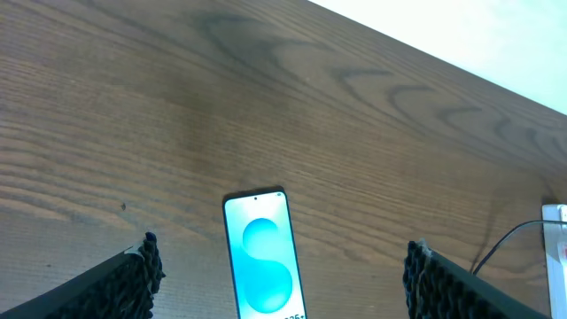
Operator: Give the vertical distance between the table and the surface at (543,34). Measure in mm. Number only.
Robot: 113
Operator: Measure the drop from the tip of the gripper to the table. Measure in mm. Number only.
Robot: 235
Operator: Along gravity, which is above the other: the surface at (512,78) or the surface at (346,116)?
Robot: surface at (512,78)
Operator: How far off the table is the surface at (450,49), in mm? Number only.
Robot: 25
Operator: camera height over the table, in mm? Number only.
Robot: 329
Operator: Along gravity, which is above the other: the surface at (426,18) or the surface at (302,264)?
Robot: surface at (426,18)
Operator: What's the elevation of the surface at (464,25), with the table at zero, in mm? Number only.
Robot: 72
